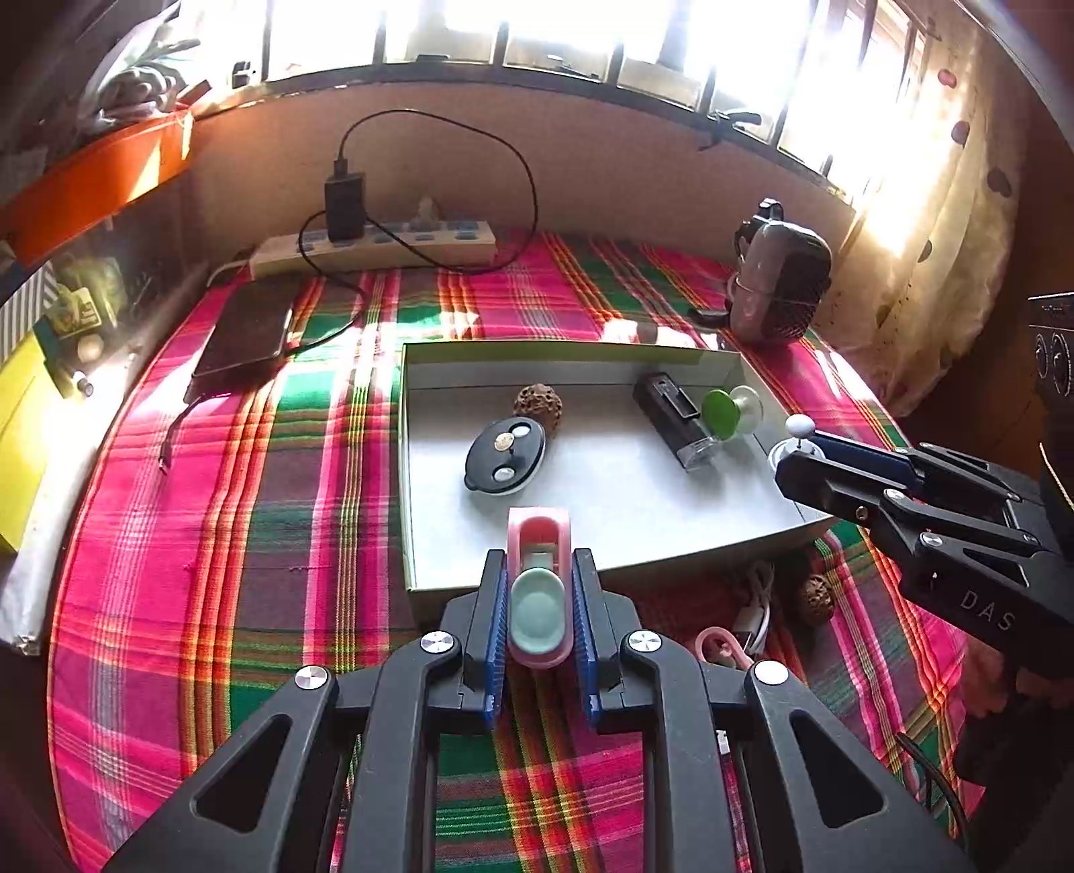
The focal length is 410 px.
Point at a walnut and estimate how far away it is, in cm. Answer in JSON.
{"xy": [538, 403], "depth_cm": 21.5}
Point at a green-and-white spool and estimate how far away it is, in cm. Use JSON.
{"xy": [730, 411], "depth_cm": 24.3}
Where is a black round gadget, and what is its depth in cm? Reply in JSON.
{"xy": [505, 455], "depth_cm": 20.1}
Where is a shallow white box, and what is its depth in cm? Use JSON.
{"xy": [605, 531], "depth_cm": 20.3}
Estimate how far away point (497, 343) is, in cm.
23.4
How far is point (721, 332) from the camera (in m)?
0.378
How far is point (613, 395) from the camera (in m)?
0.271
